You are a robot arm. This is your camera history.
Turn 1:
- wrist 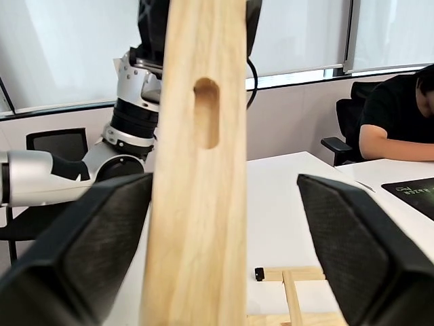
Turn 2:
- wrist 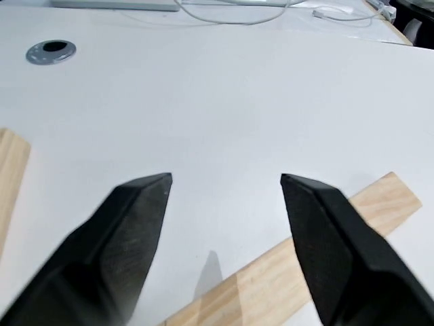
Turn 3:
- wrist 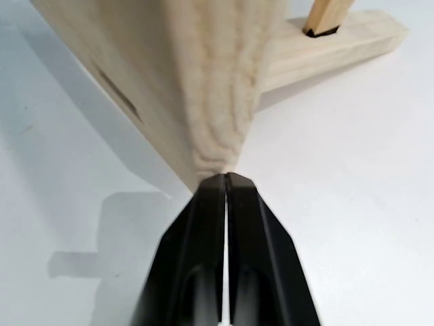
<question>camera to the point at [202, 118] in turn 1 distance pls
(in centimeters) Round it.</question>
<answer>9 centimeters</answer>
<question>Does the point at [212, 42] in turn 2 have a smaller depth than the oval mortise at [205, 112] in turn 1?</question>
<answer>no</answer>
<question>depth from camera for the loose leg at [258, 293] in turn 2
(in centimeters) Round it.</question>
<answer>14 centimeters</answer>
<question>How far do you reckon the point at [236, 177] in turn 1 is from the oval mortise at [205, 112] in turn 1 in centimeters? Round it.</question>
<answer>3 centimeters</answer>
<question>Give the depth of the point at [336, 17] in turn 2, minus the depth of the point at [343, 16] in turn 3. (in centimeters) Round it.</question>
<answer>30 centimeters</answer>
